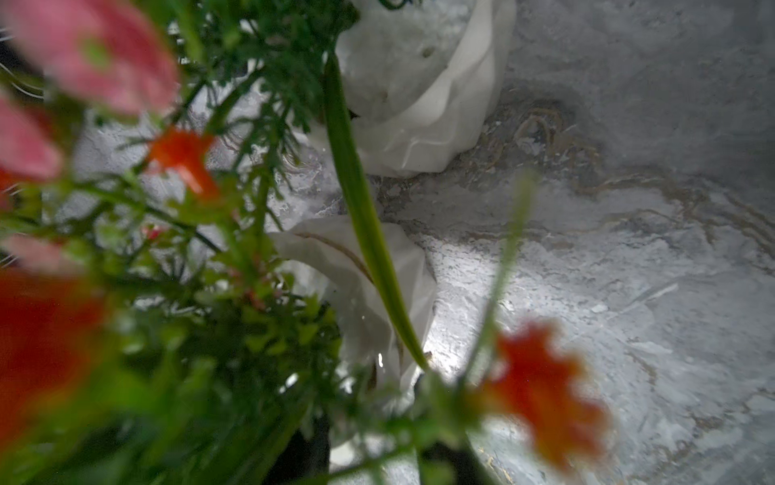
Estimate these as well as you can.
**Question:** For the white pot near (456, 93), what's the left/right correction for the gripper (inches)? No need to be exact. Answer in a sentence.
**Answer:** The sideways correction needed to align the end effector with the white pot near (456, 93) is 1 in right.

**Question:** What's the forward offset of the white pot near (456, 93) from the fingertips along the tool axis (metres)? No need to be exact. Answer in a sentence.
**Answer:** The approach-axis offset between the TCP and the white pot near (456, 93) is 0.03 m.

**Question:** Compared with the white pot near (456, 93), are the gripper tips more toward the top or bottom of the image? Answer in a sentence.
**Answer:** The gripper tips are nearer the bottom of the image than the white pot near (456, 93).

